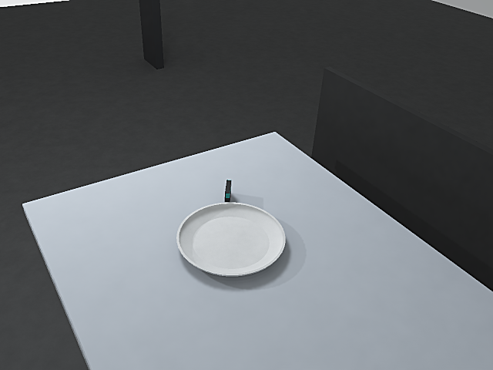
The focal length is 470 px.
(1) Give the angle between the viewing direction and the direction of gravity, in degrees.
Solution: 55
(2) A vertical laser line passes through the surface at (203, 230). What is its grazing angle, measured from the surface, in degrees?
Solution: 90
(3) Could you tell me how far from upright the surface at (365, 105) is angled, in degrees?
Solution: 0
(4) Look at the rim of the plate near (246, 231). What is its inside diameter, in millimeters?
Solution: 205
